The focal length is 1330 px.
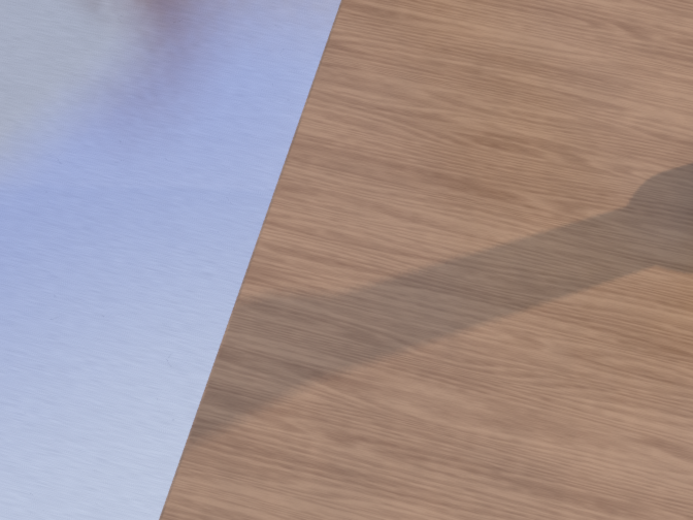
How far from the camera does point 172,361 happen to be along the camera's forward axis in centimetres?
181.7

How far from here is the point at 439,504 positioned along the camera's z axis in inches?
29.30

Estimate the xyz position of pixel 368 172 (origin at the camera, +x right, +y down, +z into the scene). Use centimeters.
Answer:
(1.4, -5.6, 84.5)

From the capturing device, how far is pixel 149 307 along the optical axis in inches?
73.04

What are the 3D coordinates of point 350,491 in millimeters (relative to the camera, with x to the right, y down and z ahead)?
(2, 131, 749)

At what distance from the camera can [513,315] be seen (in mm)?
796

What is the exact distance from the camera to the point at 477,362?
783 mm

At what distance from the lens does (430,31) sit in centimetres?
89.5

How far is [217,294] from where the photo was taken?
186.2 cm

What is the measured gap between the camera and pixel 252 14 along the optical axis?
2085 millimetres

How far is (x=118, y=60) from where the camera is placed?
2052mm
